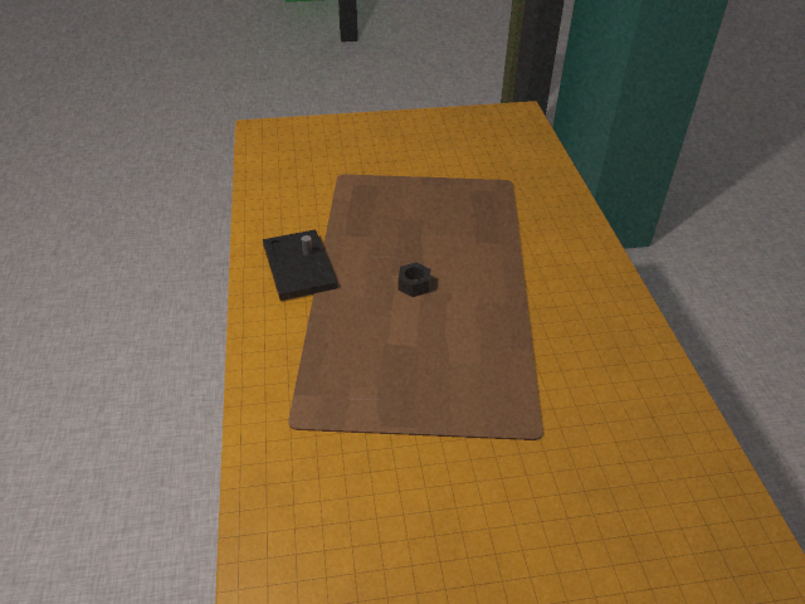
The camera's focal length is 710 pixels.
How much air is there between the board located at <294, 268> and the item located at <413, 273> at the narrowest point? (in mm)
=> 77 mm
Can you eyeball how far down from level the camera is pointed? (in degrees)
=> 43°
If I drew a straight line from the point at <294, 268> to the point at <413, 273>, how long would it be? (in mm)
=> 151 mm
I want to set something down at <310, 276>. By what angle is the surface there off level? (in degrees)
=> 0°
